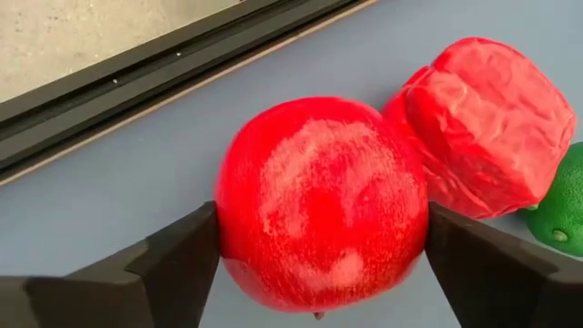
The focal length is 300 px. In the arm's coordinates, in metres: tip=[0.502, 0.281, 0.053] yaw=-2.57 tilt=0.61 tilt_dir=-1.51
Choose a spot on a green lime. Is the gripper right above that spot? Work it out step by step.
Green lime: at (560, 214)
Going straight down, the gripper lands at: (321, 218)
Gap right in the image ≈ 0.146 m
Gap up in the image ≈ 0.001 m
Image right, in the arm's axes = (cos(yaw), sin(yaw)) = (cos(-2.57), sin(-2.57)) = (-0.841, -0.541)
Image up, in the arm's axes = (-sin(yaw), cos(yaw)) = (0.541, -0.841)
Move = gap right × image right + gap up × image up = 0.146 × (-0.841, -0.541) + 0.001 × (0.541, -0.841) = (-0.122, -0.080) m
Goal = tip + move = (0.502, 0.281) + (-0.122, -0.080) = (0.380, 0.201) m
Length of the move = √((-0.122)² + (-0.080)²) = 0.146 m
Lined up (within 0.02 m)? 0.146 ≥ 0.02, so no
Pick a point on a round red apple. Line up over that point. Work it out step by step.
Round red apple: at (321, 202)
Going straight down, the gripper lands at: (321, 218)
Gap right in the image ≈ -0.010 m
Gap up in the image ≈ 0.004 m
Image right, in the arm's axes = (cos(yaw), sin(yaw)) = (cos(-2.57), sin(-2.57)) = (-0.841, -0.541)
Image up, in the arm's axes = (-sin(yaw), cos(yaw)) = (0.541, -0.841)
Move = gap right × image right + gap up × image up = -0.010 × (-0.841, -0.541) + 0.004 × (0.541, -0.841) = (0.011, 0.002) m
Goal = tip + move = (0.502, 0.281) + (0.011, 0.002) = (0.513, 0.283) m
Length of the move = √(0.011² + 0.002²) = 0.011 m
Lined up to begin with (within 0.02 m)? 0.011 < 0.02, so yes
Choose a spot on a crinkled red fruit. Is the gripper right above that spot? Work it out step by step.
Crinkled red fruit: at (492, 123)
Going straight down, the gripper lands at: (321, 218)
Gap right in the image ≈ 0.068 m
Gap up in the image ≈ 0.038 m
Image right, in the arm's axes = (cos(yaw), sin(yaw)) = (cos(-2.57), sin(-2.57)) = (-0.841, -0.541)
Image up, in the arm's axes = (-sin(yaw), cos(yaw)) = (0.541, -0.841)
Move = gap right × image right + gap up × image up = 0.068 × (-0.841, -0.541) + 0.038 × (0.541, -0.841) = (-0.037, -0.069) m
Goal = tip + move = (0.502, 0.281) + (-0.037, -0.069) = (0.465, 0.212) m
Length of the move = √((-0.037)² + (-0.069)²) = 0.078 m
Lined up (within 0.02 m)? 0.078 ≥ 0.02, so no
